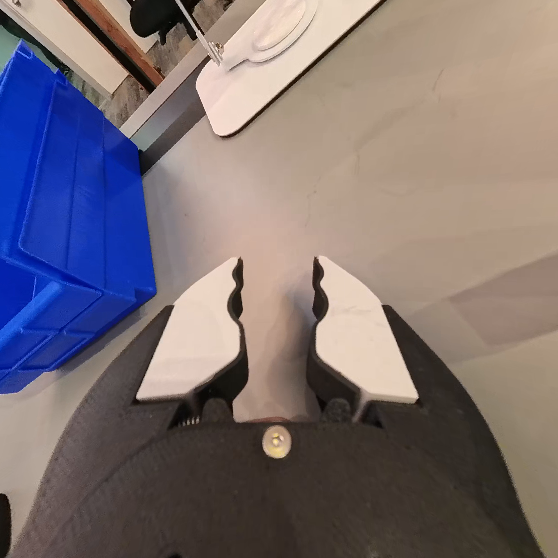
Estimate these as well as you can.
- Tell me the distance from the viewpoint to point [206, 295]. I need it in centimetres. Roughly is fine.
- around 10 cm
- Relative to the camera, is point [507, 26] nearer than point [438, 472]? Return a boolean.
- false
- Estimate how far from the lens the blue plastic crate located at [66, 226] is. I need it in centimetres. Roughly is fine.
- around 18 cm
